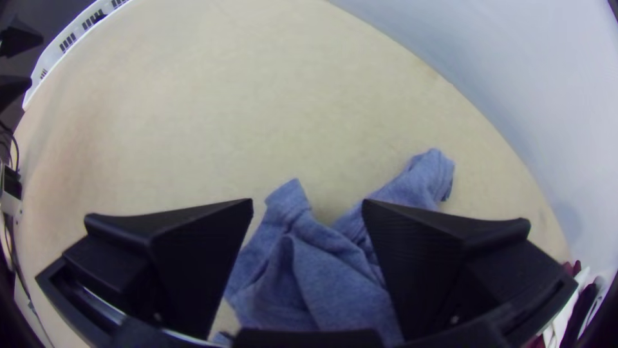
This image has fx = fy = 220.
[request] Find the distance between point 273,46 and the camera.
[reply] 24.5 centimeters.
[request] Point 358,96 and point 201,163: distance?
[reply] 16.7 centimeters.
[request] How much further from the camera does point 201,163 appear to be than point 408,248?
[reply] 11.2 centimeters.
[request] Estimate the distance between the camera and point 358,96.
[reply] 22.3 centimeters.
[request] I need the actual distance from point 248,254 to point 408,248, not the on-screen one.
[reply] 9.8 centimeters.
[request] between point 498,166 and point 248,254 which is further from camera
[reply] Point 498,166.
[request] Work out how far point 334,92 is from the camera's viewpoint.
[reply] 22.2 centimeters.
